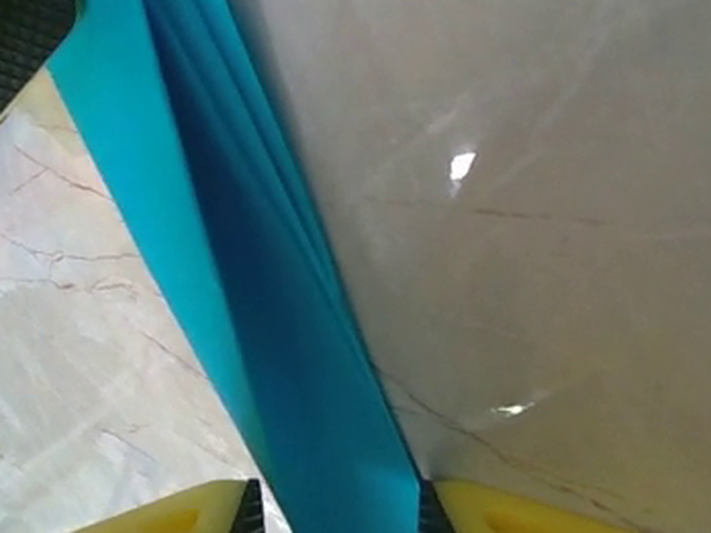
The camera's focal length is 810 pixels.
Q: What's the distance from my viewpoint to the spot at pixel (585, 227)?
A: approximately 6.2 centimetres
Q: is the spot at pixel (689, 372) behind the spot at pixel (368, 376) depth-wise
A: nope
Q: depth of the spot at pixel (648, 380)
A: approximately 6.6 centimetres
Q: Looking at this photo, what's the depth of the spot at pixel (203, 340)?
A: approximately 10.2 centimetres
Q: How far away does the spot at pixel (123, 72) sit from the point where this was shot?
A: approximately 8.2 centimetres
